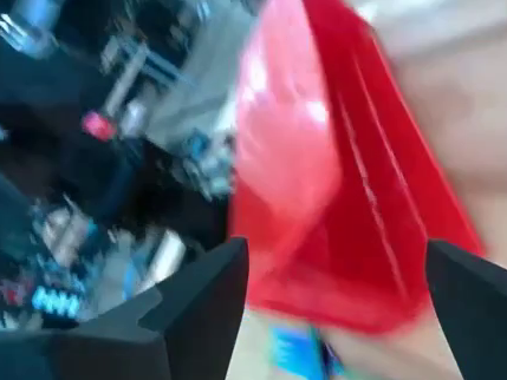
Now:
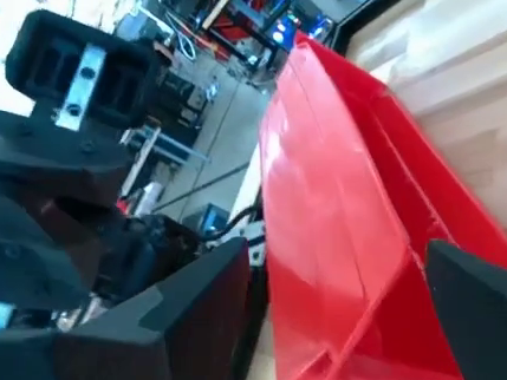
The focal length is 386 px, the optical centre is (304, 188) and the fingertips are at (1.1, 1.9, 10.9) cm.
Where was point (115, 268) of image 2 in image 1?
[88, 180]
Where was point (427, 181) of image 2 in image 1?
[390, 126]
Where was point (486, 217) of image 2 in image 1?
[434, 164]
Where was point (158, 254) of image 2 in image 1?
[137, 174]
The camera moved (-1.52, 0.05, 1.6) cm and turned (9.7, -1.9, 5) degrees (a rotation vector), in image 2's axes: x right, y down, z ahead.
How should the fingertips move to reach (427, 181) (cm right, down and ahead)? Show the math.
Match in image 1: (390, 126)
Lens distortion: small
With the camera's turn undone = (390, 126) rotated by (-9.7, 1.9, -5) degrees = (399, 184)
Shift in x = 399 - 427 = -28 px
Pixels from centre = 399 - 304 = 95 px
Depth = (focal length × move right - pixels from centre × move ahead) / shift = (386 × (-1.52) - 95 × 1.6) / (-28) = (-586.72 - 152) / (-28) = -738.72 / (-28) = 26.4 cm
Right of the camera = (x - centre x) × depth / focal length = (427 - 304) × 26.4 / 386 = 8.4 cm
Down from the camera = (y - centre y) × depth / focal length = (181 - 188) × 26.4 / 386 = -0.5 cm
From the fingertips = (right, down, depth) - fingertips = (8.4, -0.5, 26.4) - (1.1, 1.9, 10.9) = (7.3, -2.4, 15.5) cm
Between the fingers? no
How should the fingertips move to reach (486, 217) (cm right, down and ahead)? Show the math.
Match in image 1: (434, 164)
Lens distortion: small
With the camera's turn undone = (434, 164) rotated by (-9.7, 1.9, -5) degrees = (449, 218)
Shift in x = 449 - 486 = -37 px
Pixels from centre = 449 - 304 = 145 px
Depth = (focal length × move right - pixels from centre × move ahead) / shift = (386 × (-1.52) - 145 × 1.6) / (-37) = (-586.72 - 232) / (-37) = -818.72 / (-37) = 22.1 cm
Right of the camera = (x - centre x) × depth / focal length = (486 - 304) × 22.1 / 386 = 10.4 cm
Down from the camera = (y - centre y) × depth / focal length = (217 - 188) × 22.1 / 386 = 1.7 cm
From the fingertips = (right, down, depth) - fingertips = (10.4, 1.7, 22.1) - (1.1, 1.9, 10.9) = (9.3, -0.2, 11.2) cm
Between the fingers? no
